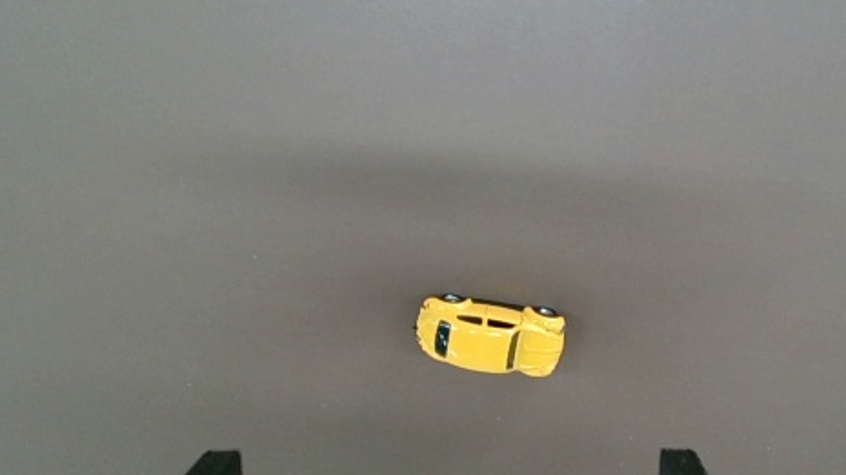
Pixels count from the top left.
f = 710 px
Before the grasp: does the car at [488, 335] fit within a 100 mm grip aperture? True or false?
True.

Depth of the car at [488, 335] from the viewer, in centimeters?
48.3 cm.

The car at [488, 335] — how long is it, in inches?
4.1 in.

